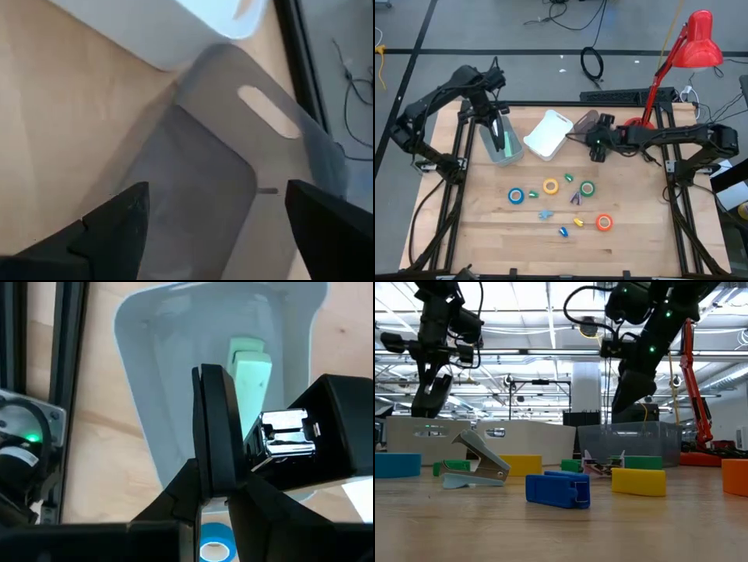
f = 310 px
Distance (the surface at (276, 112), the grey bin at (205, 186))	81 mm.
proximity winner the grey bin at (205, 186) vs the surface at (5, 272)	The surface at (5, 272).
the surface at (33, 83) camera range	195 mm.
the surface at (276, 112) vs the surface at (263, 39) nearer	The surface at (276, 112).
